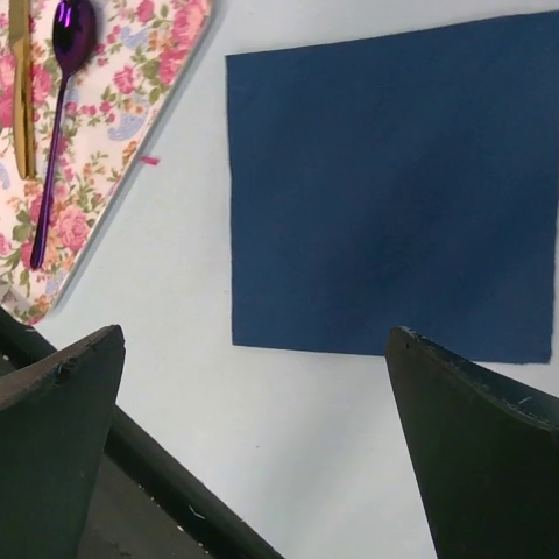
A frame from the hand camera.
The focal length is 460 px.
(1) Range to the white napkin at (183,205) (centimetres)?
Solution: I don't see a white napkin.
